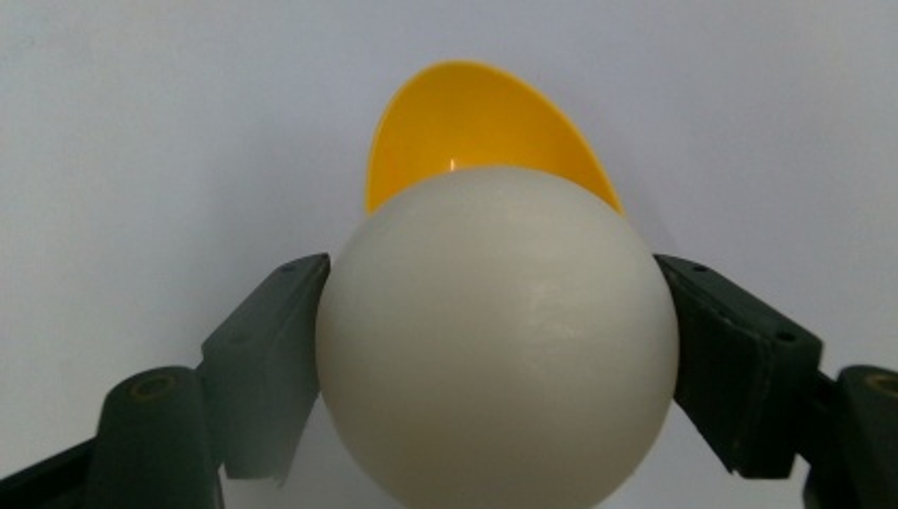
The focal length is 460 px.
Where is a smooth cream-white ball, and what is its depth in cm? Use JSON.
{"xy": [496, 317], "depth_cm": 7.1}
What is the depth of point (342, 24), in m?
0.21
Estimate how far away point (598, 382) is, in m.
0.07
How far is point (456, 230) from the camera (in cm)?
7.5
